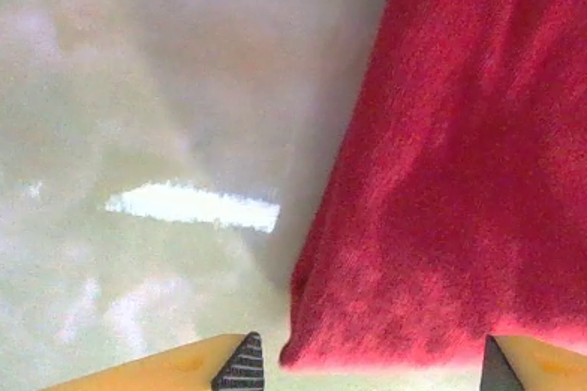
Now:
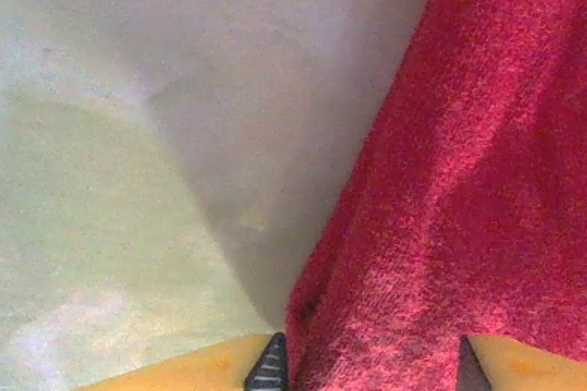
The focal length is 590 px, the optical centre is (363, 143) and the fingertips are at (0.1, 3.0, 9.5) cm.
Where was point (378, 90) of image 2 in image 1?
[338, 132]
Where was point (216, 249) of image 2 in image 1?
[239, 243]
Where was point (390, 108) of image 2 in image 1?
[348, 143]
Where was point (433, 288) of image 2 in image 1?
[386, 261]
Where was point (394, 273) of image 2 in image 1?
[357, 251]
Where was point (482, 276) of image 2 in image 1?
[421, 252]
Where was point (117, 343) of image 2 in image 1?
[175, 312]
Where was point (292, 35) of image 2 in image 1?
[279, 100]
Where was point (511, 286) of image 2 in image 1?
[443, 259]
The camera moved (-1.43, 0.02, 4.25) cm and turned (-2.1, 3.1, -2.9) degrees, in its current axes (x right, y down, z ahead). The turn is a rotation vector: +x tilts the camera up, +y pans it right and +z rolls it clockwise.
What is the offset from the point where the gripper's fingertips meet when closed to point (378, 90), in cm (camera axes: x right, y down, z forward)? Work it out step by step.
In image 1: (338, 132)
Lens distortion: small
Corrected for the turn = (338, 132) rotated by (2.1, -3.1, 2.9) degrees = (307, 108)
Shift in x = 307 - 378 = -71 px
Pixels from centre = 307 - 363 = -56 px
Depth = (focal length · move right - pixels from centre · move ahead) / shift = (590 · (-1.43) - (-56) · 4.25) / (-71) = (-843.7 - (-238)) / (-71) = -605.7 / (-71) = 8.5 cm
Right of the camera = (x - centre x) · depth / focal length = (378 - 363) · 8.5 / 590 = 0.2 cm
Down from the camera = (y - centre y) · depth / focal length = (90 - 143) · 8.5 / 590 = -0.8 cm
Offset = (right, down, depth) - fingertips = (0.2, -0.8, 8.5) - (0.1, 3.0, 9.5) = (0.1, -3.8, -1.0) cm
Would the fingertips close on that exact spot? no
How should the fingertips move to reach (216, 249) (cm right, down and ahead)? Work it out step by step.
In image 1: (239, 243)
Lens distortion: small
Corrected for the turn = (239, 243) rotated by (2.1, -3.1, 2.9) degrees = (202, 215)
Shift in y = 215 - 249 = -34 px
Pixels from centre = 215 - 143 = 72 px
Depth = (focal length · move down - pixels from centre · move ahead) / shift = (590 · 0.02 - 72 · 4.25) / (-34) = (11.8 - 306) / (-34) = -294.2 / (-34) = 8.7 cm
Right of the camera = (x - centre x) · depth / focal length = (216 - 363) · 8.7 / 590 = -2.2 cm
Down from the camera = (y - centre y) · depth / focal length = (249 - 143) · 8.7 / 590 = 1.6 cm
Offset = (right, down, depth) - fingertips = (-2.2, 1.6, 8.7) - (0.1, 3.0, 9.5) = (-2.3, -1.4, -0.8) cm
Would the fingertips close on that exact spot? maybe
